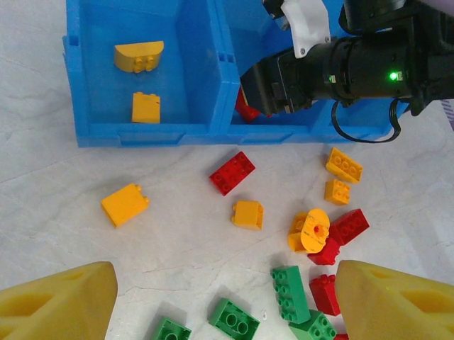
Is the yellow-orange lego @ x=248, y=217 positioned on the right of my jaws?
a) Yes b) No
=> a) Yes
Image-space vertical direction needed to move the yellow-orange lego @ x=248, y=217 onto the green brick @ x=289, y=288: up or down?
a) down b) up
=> a) down
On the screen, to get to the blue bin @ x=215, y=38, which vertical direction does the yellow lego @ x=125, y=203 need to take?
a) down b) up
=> b) up
